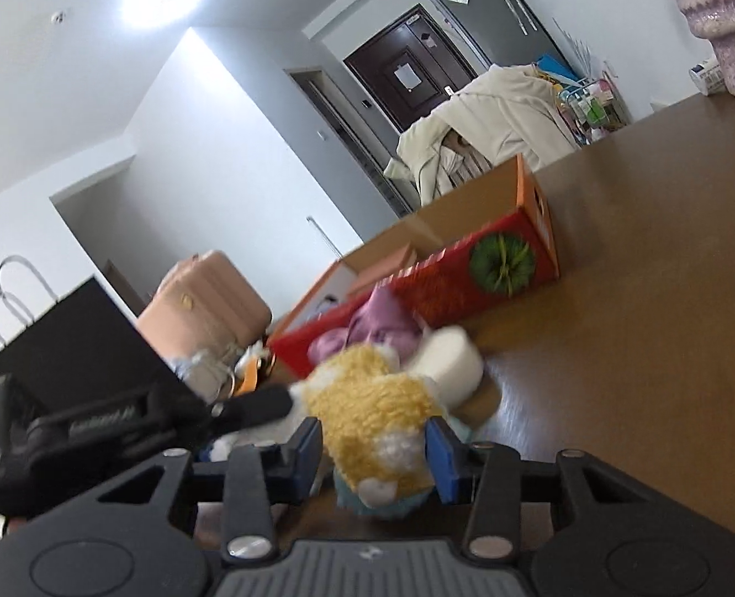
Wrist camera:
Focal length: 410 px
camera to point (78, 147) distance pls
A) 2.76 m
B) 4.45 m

A) 2.76 m

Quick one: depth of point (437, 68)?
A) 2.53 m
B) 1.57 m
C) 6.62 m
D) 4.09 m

D) 4.09 m

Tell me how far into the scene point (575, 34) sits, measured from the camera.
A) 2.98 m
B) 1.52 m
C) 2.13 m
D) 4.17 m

B) 1.52 m

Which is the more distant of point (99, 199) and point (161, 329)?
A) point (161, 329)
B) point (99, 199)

B) point (99, 199)

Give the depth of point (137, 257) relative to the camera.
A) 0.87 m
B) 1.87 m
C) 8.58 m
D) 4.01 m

D) 4.01 m

